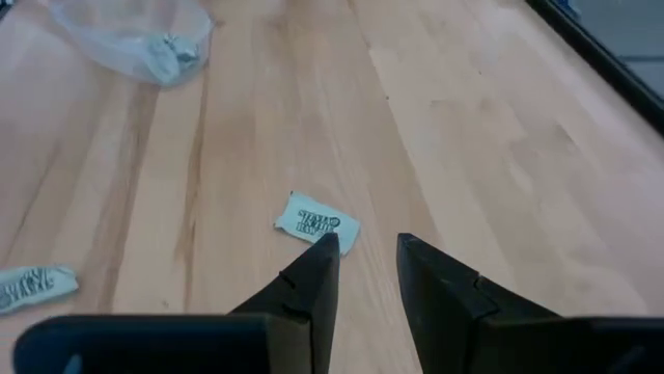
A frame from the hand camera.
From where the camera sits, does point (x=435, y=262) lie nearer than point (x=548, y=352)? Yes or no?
no

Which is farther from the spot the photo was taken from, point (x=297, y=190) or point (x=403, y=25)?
point (x=403, y=25)

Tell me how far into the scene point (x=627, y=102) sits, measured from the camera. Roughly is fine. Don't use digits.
sixteen inches

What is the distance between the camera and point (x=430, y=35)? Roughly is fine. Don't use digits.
eighteen inches

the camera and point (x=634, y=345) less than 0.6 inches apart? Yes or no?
no

